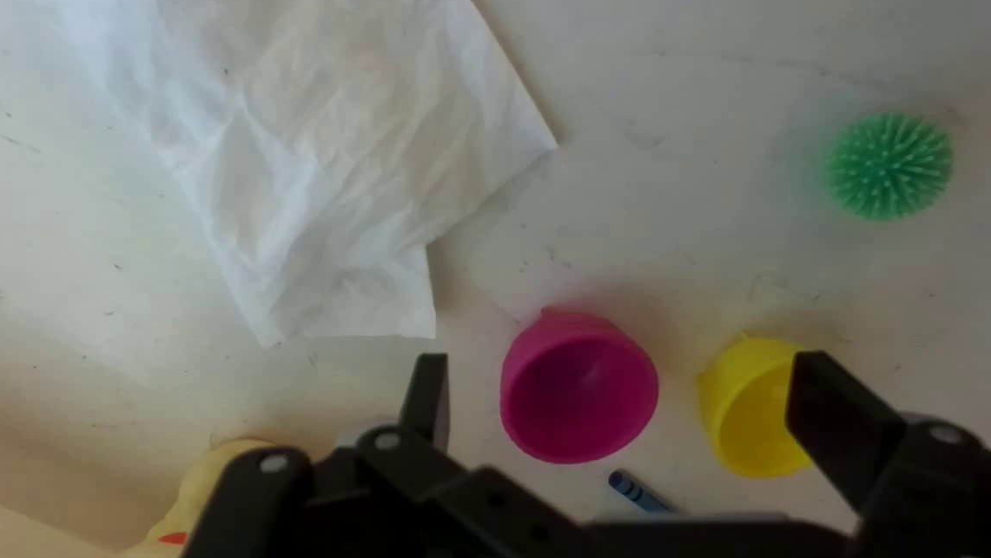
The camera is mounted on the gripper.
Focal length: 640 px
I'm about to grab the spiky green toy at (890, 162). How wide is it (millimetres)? 40 millimetres wide.
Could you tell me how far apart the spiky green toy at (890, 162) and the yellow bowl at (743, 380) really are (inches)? Looks like 3.6 inches.
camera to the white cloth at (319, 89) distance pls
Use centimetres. I'd estimate 18.6 centimetres.
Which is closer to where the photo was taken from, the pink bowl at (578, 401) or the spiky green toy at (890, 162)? The spiky green toy is closer.
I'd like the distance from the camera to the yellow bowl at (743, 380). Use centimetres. I'd estimate 24.4 centimetres.
